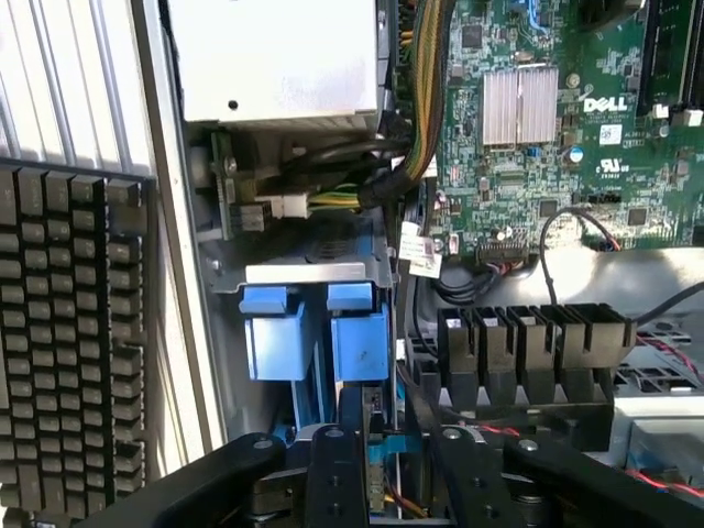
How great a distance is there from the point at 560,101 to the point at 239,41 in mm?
216

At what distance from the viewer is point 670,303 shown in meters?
0.269

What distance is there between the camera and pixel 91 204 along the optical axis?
0.946ft

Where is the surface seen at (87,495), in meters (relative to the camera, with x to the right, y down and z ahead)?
(-0.221, 0.190, 0.358)

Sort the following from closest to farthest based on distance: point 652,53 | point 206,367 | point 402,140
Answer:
point 206,367 < point 402,140 < point 652,53

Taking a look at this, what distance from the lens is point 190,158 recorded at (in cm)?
14.7

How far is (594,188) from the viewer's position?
28.0cm

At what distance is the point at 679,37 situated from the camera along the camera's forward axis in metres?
0.235

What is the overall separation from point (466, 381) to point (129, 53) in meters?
0.306

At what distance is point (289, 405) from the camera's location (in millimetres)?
244

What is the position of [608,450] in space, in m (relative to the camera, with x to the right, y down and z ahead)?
(0.143, 0.101, 0.238)

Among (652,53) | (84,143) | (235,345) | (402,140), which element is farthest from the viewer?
(84,143)

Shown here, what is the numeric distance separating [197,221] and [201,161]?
23mm

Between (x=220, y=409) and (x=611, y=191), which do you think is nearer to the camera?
(x=220, y=409)

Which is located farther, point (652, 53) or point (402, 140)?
point (652, 53)

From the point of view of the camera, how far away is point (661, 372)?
0.831 feet

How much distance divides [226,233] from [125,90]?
204 mm

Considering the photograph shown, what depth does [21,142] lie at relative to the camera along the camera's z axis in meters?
0.313

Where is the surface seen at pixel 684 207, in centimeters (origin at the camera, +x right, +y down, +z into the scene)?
(21.9, -4.0, 28.1)

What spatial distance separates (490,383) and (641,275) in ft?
0.531

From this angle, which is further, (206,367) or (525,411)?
(525,411)

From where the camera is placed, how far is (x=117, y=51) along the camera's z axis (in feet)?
0.965

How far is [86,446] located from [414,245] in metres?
0.312
